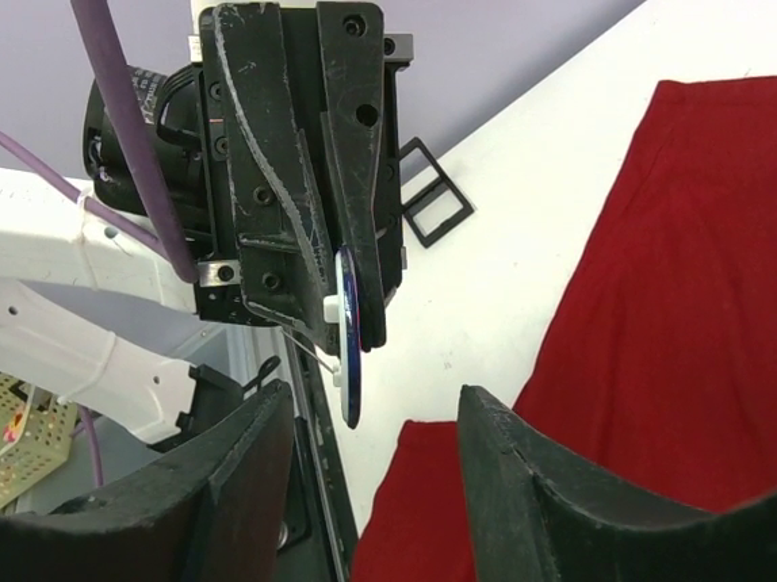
How far in front of the tool tip does the dark-red soft-cloth short-sleeved garment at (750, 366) sit along the tool axis, ignoring sideways offset (mm)?
Answer: 155 millimetres
Relative to the hand, does the dark-red soft-cloth short-sleeved garment fall on the left or right?
Answer: right
